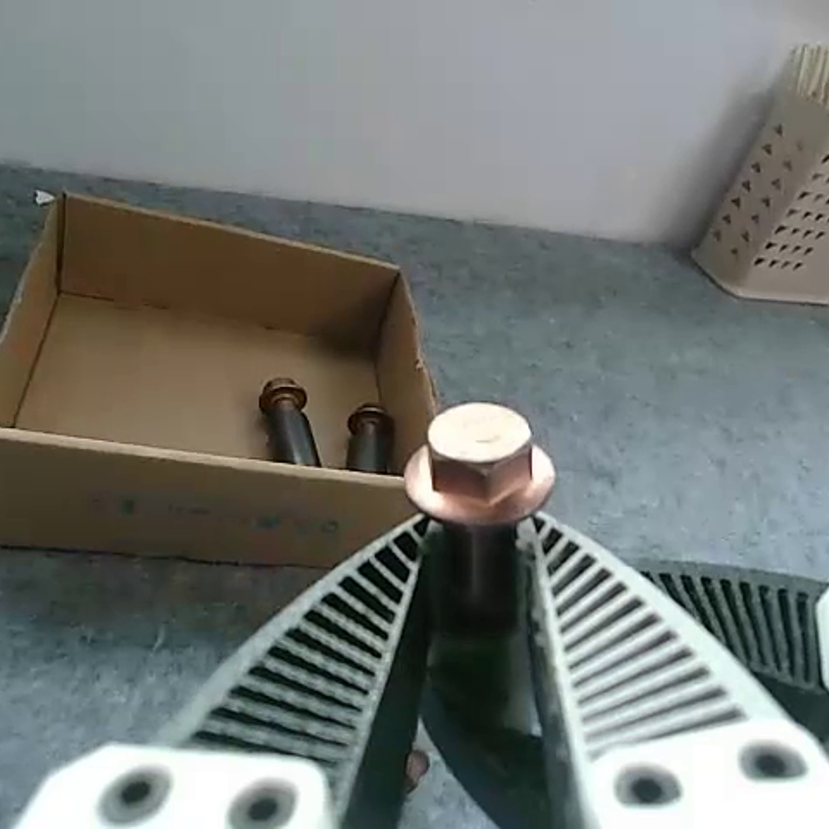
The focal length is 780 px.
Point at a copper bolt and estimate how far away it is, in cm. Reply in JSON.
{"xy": [479, 474], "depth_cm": 10.3}
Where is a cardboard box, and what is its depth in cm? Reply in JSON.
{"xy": [145, 303], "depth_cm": 37.3}
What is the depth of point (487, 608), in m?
0.119
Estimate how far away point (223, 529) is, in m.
0.276
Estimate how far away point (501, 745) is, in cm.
12.6
